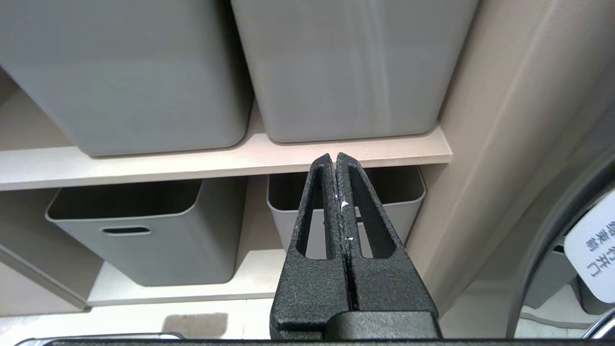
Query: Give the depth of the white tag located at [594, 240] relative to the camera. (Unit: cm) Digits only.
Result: 18.8
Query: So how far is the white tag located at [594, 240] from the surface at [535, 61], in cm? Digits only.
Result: 14.1
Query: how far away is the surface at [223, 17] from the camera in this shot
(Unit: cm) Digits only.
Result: 31.2
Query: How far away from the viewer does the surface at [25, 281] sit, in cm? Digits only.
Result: 58.1
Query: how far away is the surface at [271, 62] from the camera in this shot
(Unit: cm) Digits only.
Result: 31.9
